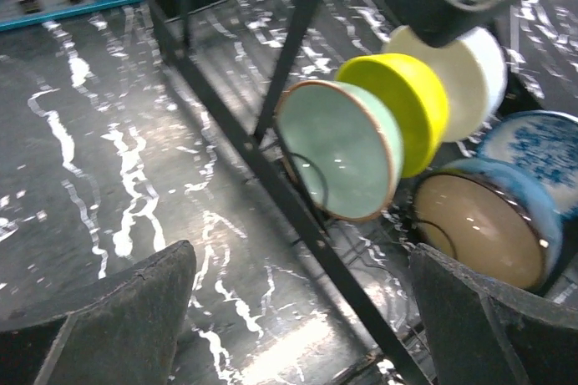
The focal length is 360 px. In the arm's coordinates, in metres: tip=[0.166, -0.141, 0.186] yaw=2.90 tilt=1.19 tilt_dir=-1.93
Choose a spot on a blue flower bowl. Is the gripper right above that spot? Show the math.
Blue flower bowl: pixel (544, 141)
Going straight down, the gripper lands at: (244, 282)
Error right in the picture ≈ 0.293 m
Error up in the picture ≈ 0.146 m
Picture right, in the arm's axes = (cos(yaw), sin(yaw)) = (cos(2.90), sin(2.90)) = (-0.971, 0.239)
Picture up, in the arm's axes = (-sin(yaw), cos(yaw)) = (-0.239, -0.971)
Move = error right × picture right + error up × picture up = 0.293 × (-0.971, 0.239) + 0.146 × (-0.239, -0.971) = (-0.319, -0.072) m
New position = tip + move = (0.166, -0.141) + (-0.319, -0.072) = (-0.153, -0.213) m
Length of the move = √((-0.319)² + (-0.072)²) = 0.327 m
Lined up (within 0.02 m)? 0.327 ≥ 0.02, so no
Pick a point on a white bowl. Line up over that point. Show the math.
White bowl: pixel (468, 63)
Going straight down, the gripper lands at: (244, 282)
Error right in the picture ≈ 0.154 m
Error up in the picture ≈ 0.168 m
Picture right, in the arm's axes = (cos(yaw), sin(yaw)) = (cos(2.90), sin(2.90)) = (-0.971, 0.239)
Picture up, in the arm's axes = (-sin(yaw), cos(yaw)) = (-0.239, -0.971)
Move = error right × picture right + error up × picture up = 0.154 × (-0.971, 0.239) + 0.168 × (-0.239, -0.971) = (-0.190, -0.126) m
New position = tip + move = (0.166, -0.141) + (-0.190, -0.126) = (-0.024, -0.267) m
Length of the move = √((-0.190)² + (-0.126)²) = 0.228 m
Already lined up (within 0.02 m)? 0.228 ≥ 0.02, so no
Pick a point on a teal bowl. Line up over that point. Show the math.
Teal bowl: pixel (339, 131)
Going straight down, the gripper lands at: (244, 282)
Error right in the picture ≈ 0.058 m
Error up in the picture ≈ 0.112 m
Picture right, in the arm's axes = (cos(yaw), sin(yaw)) = (cos(2.90), sin(2.90)) = (-0.971, 0.239)
Picture up, in the arm's axes = (-sin(yaw), cos(yaw)) = (-0.239, -0.971)
Move = error right × picture right + error up × picture up = 0.058 × (-0.971, 0.239) + 0.112 × (-0.239, -0.971) = (-0.083, -0.095) m
New position = tip + move = (0.166, -0.141) + (-0.083, -0.095) = (0.083, -0.236) m
Length of the move = √((-0.083)² + (-0.095)²) = 0.126 m
Already lined up (within 0.02 m)? 0.126 ≥ 0.02, so no
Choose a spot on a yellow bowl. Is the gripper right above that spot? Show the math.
Yellow bowl: pixel (391, 74)
Going straight down, the gripper lands at: (244, 282)
Error right in the picture ≈ 0.088 m
Error up in the picture ≈ 0.148 m
Picture right, in the arm's axes = (cos(yaw), sin(yaw)) = (cos(2.90), sin(2.90)) = (-0.971, 0.239)
Picture up, in the arm's axes = (-sin(yaw), cos(yaw)) = (-0.239, -0.971)
Move = error right × picture right + error up × picture up = 0.088 × (-0.971, 0.239) + 0.148 × (-0.239, -0.971) = (-0.121, -0.123) m
New position = tip + move = (0.166, -0.141) + (-0.121, -0.123) = (0.045, -0.264) m
Length of the move = √((-0.121)² + (-0.123)²) = 0.173 m
Lined up (within 0.02 m)? 0.173 ≥ 0.02, so no
